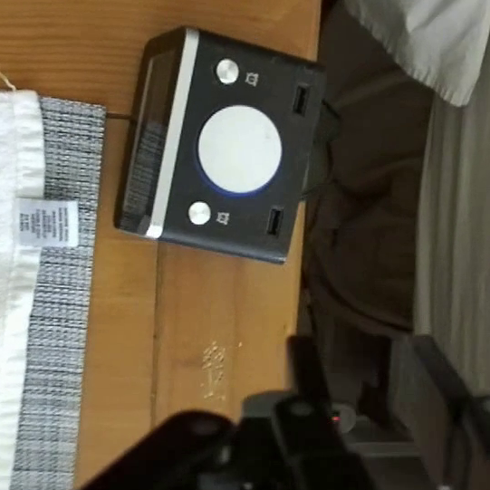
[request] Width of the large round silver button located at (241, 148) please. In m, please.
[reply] 0.04m
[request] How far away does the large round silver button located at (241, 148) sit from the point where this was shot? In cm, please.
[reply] 31cm
